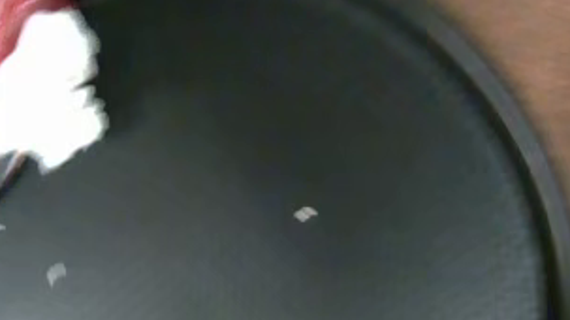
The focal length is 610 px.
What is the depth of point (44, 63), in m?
0.278
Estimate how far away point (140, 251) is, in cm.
31.2
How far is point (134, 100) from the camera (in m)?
0.309
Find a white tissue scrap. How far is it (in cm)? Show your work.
Location: (46, 119)
Edges: (30, 18), (50, 167)
Size in pixels = √((50 − 30)² + (167 − 18)²) = 150 px
Real size ≈ 7.1 cm
Depth = focal length × real size ÷ size in pixels = 610 × 7.1 ÷ 150 = 28.9 cm
